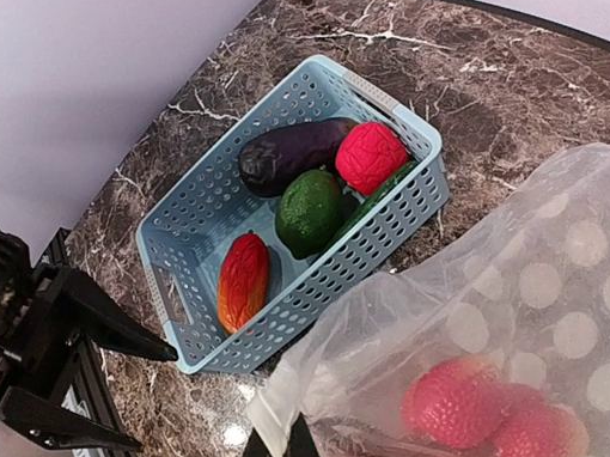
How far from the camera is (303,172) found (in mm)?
413

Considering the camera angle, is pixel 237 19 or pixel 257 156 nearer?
pixel 257 156

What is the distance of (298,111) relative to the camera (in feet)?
1.504

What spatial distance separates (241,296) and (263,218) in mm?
111

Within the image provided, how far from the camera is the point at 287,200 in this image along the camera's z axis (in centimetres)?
38.1

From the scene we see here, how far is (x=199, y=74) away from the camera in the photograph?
71.2 centimetres

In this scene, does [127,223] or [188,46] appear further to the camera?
[188,46]

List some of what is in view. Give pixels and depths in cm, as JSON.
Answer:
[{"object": "light-blue slotted basket", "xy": [410, 189], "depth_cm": 31.6}, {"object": "eggplant", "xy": [297, 151], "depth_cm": 40.8}]

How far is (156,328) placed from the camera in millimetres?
492

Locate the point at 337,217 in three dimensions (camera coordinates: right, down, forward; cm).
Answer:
(3.0, -1.0, 37.6)

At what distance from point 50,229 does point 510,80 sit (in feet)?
2.792

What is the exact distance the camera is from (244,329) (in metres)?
0.319

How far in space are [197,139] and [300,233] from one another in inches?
12.94

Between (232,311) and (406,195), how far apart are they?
198 mm

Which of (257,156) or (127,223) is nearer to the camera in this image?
(257,156)

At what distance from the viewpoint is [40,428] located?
17.2 cm

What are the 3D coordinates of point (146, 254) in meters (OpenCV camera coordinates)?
(-0.173, 0.029, 0.425)

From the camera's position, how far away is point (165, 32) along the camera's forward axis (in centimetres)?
69.4
